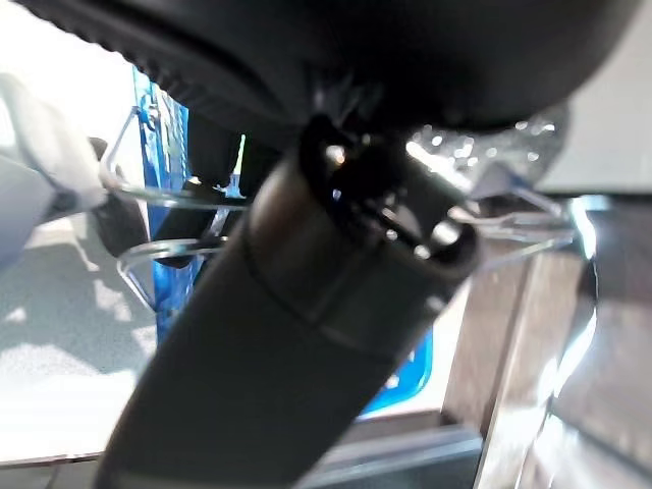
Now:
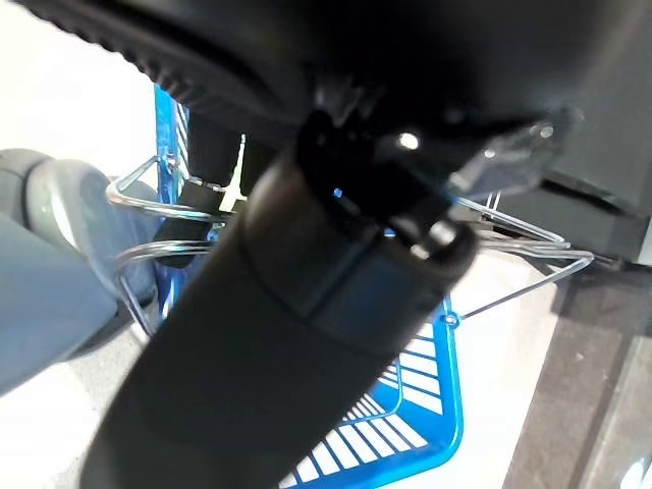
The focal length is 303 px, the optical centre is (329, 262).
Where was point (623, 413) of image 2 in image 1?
[531, 316]
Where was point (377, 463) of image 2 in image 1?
hidden
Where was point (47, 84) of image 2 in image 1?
out of view
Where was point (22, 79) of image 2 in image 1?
out of view
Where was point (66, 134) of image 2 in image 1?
out of view
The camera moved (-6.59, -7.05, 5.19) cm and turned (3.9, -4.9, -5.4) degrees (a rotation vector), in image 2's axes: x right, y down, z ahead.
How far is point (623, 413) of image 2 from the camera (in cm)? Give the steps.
Same point in image 1: (531, 316)
Lens distortion: too large to triangulate
Depth ~ 50.8 cm
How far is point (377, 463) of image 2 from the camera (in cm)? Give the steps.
Same point in image 1: hidden, so can't triangulate
Depth ~ 26.7 cm
